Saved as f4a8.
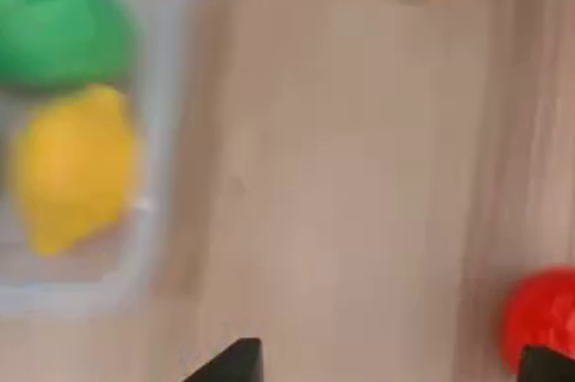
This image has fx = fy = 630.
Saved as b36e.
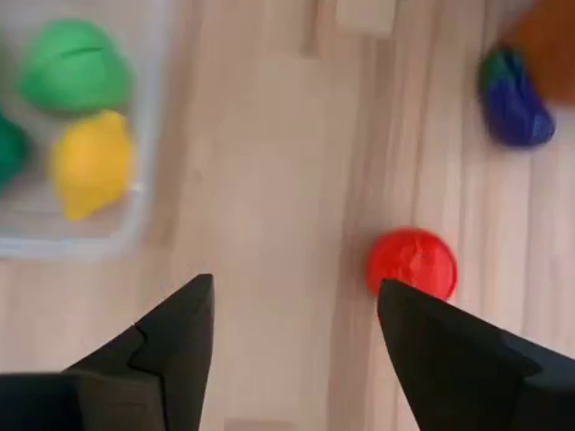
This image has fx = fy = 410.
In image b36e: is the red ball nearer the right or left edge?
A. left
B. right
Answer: B
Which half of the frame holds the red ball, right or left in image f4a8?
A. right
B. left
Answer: A
